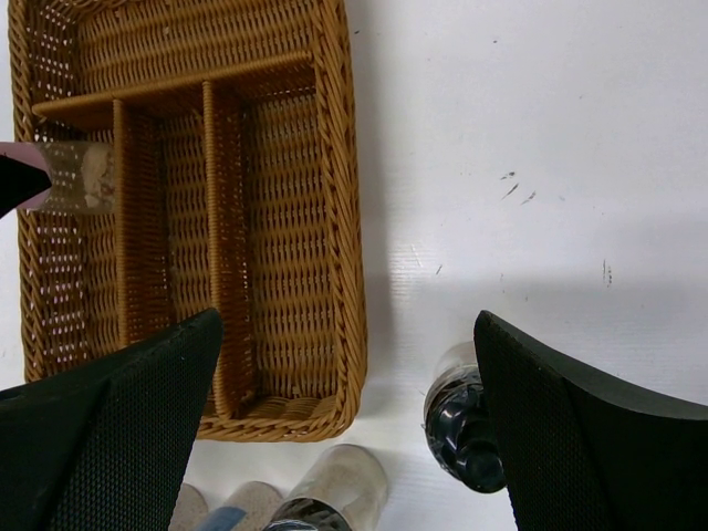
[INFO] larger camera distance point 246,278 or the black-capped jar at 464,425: Point 246,278
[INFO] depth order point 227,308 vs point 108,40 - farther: Point 108,40
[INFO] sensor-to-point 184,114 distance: 379 millimeters
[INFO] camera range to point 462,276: 329 millimeters
